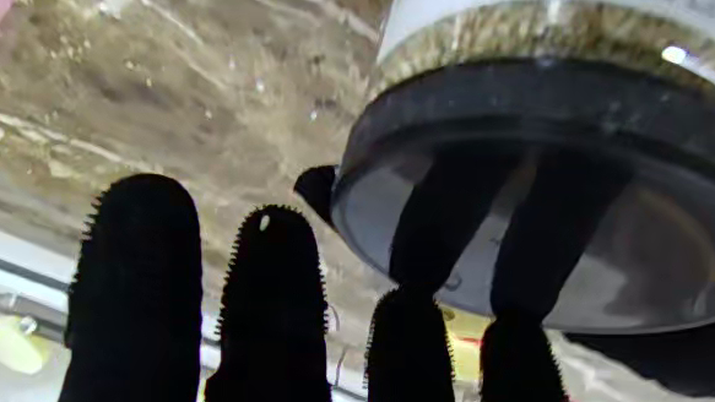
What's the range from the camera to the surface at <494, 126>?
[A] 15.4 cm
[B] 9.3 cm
[B] 9.3 cm
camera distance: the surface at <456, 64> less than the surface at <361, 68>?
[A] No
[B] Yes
[B] Yes
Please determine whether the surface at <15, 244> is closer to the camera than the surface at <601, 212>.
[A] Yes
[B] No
[B] No
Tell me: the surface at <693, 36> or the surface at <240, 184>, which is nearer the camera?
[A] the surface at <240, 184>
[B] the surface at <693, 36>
[B] the surface at <693, 36>
